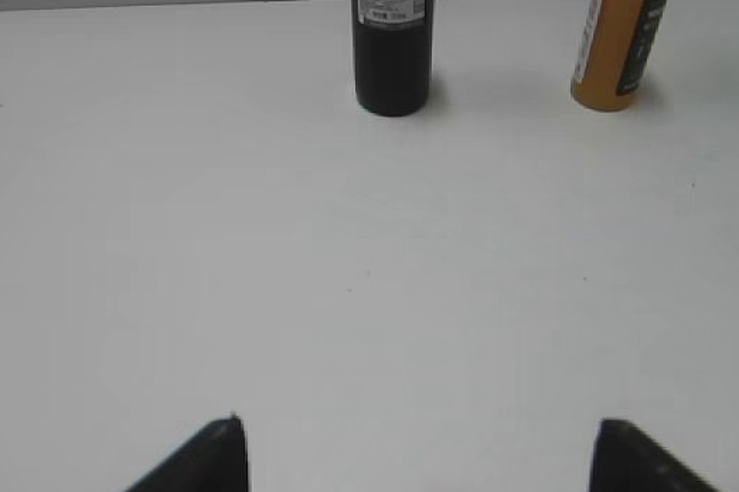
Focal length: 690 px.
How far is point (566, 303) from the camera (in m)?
0.446
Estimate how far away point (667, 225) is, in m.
0.491
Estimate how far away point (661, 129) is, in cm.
56.6
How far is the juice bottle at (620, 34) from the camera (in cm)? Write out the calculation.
True span ≈ 5.2 cm
Edges: (586, 23), (652, 45)
Apparent span = √((652 − 586)² + (45 − 23)²) = 70 px
Distance from the camera = focal length × true span / apparent span = 690 × 5.2 / 70 = 51.3 cm
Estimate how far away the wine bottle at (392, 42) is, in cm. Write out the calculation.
True span ≈ 6.0 cm
Edges: (353, 42), (432, 42)
Apparent span = 432 − 353 = 79 px
Distance from the camera = focal length × true span / apparent span = 690 × 6.0 / 79 = 52.4 cm
